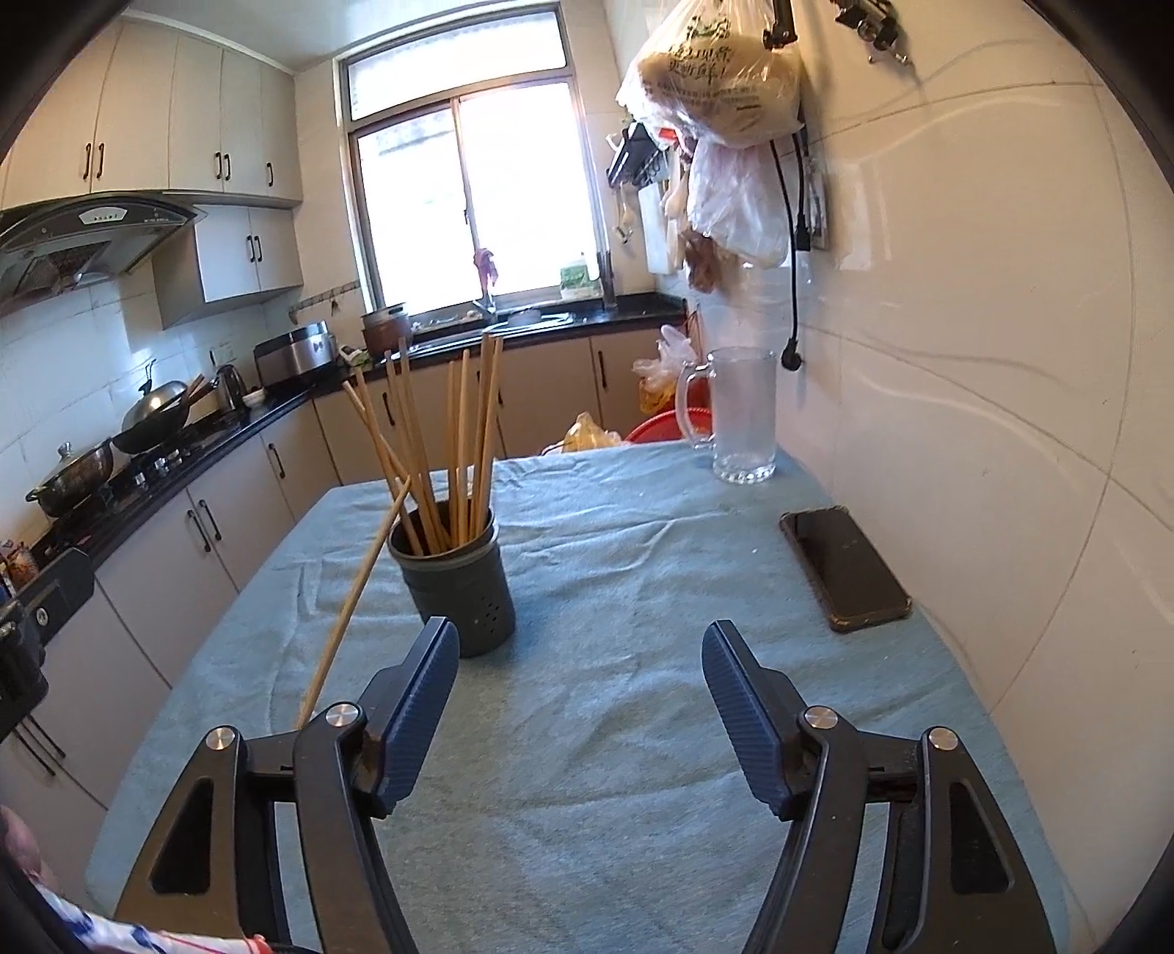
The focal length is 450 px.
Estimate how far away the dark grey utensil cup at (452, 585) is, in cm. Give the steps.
Actual size ≈ 7.1 cm
Edge pixels: (410, 594), (505, 574)
Apparent size = sqrt((505 - 410)^2 + (594 - 574)^2) = 97 px
Distance = focal length * actual size / apparent size = 450 * 7.1 / 97 = 32.9 cm
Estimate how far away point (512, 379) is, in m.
1.501
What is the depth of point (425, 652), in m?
0.096
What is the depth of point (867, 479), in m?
0.526
